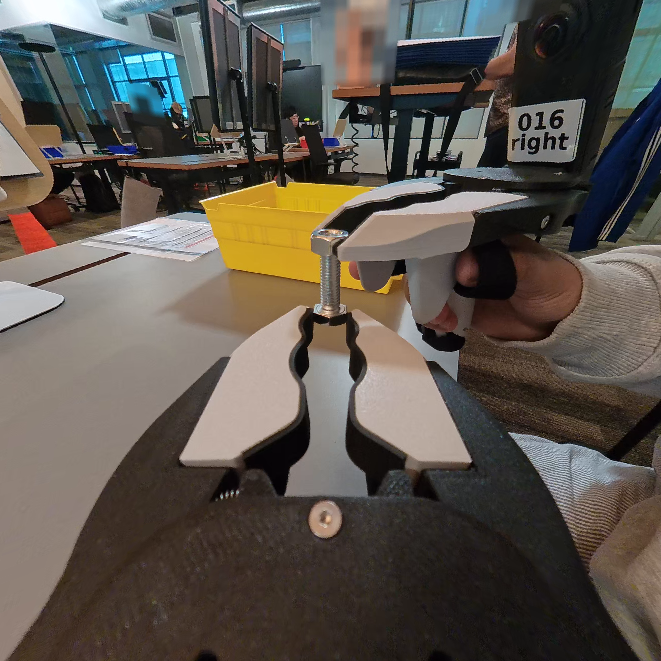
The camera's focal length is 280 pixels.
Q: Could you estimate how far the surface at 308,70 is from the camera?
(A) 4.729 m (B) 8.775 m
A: (A) 4.729 m
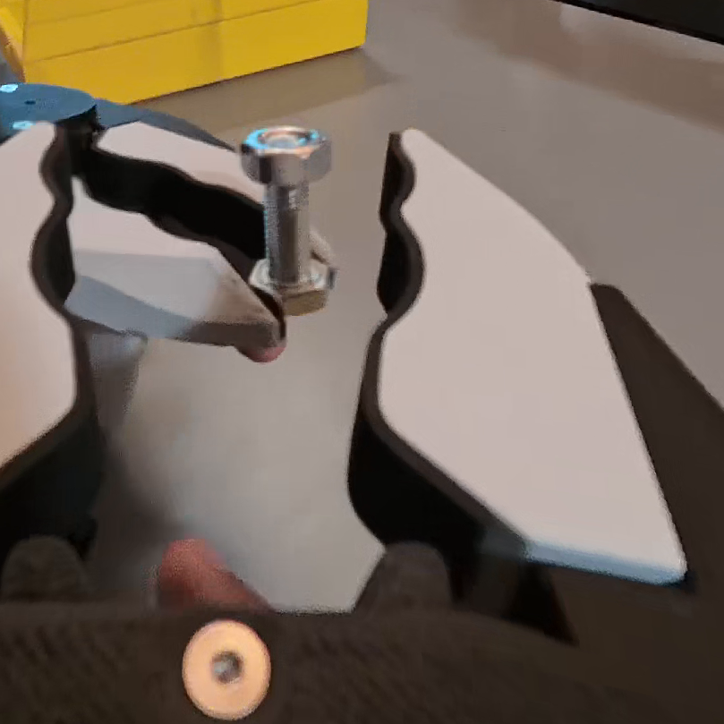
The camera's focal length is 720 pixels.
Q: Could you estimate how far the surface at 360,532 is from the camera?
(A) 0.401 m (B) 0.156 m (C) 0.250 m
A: (C) 0.250 m
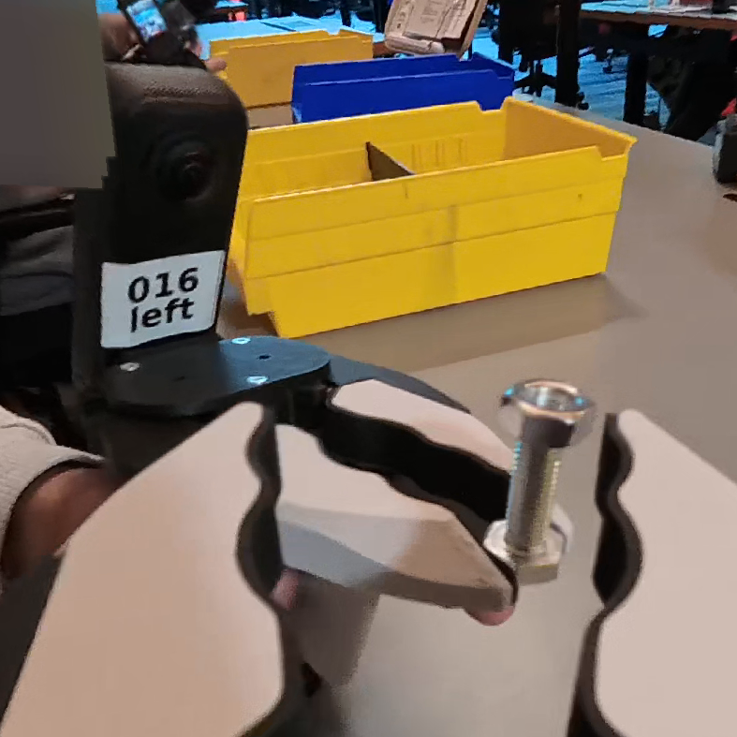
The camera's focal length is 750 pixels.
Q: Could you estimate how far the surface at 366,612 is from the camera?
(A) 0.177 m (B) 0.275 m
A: (A) 0.177 m
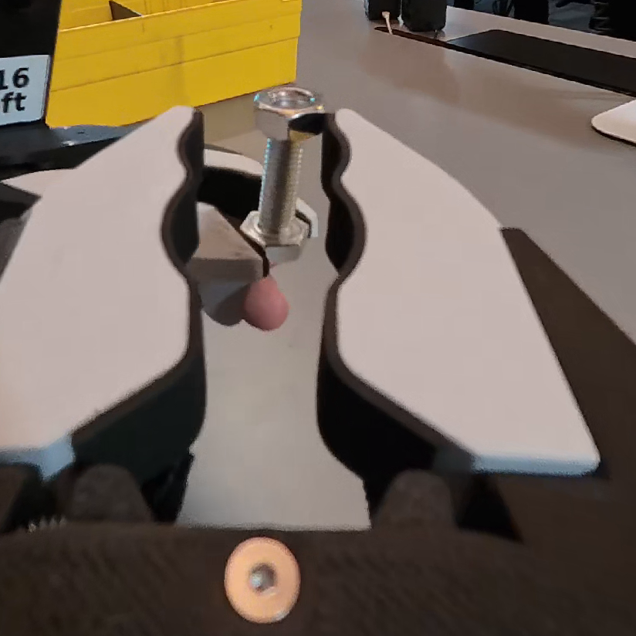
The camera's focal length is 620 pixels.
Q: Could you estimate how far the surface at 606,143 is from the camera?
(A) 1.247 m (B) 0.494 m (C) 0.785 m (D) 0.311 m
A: (B) 0.494 m
